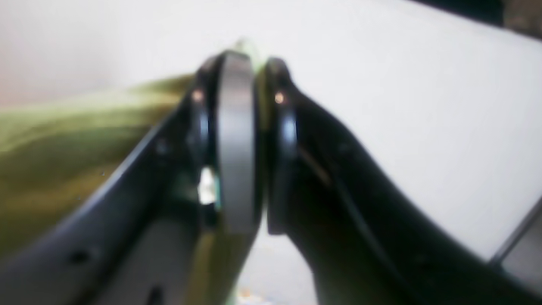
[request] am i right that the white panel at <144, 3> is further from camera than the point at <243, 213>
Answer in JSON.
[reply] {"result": true}
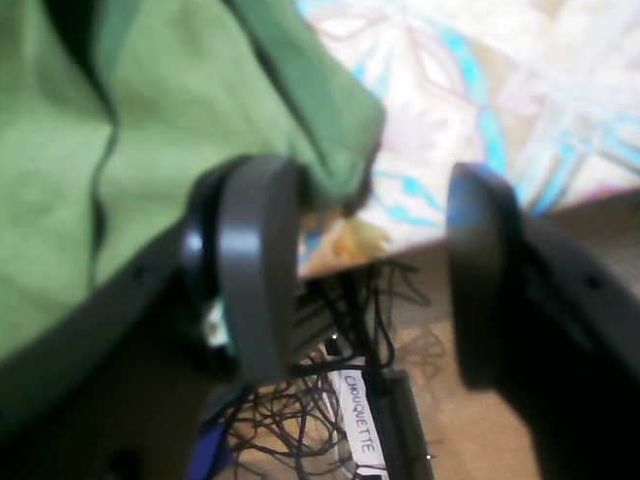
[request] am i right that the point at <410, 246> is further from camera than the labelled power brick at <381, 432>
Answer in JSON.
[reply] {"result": false}
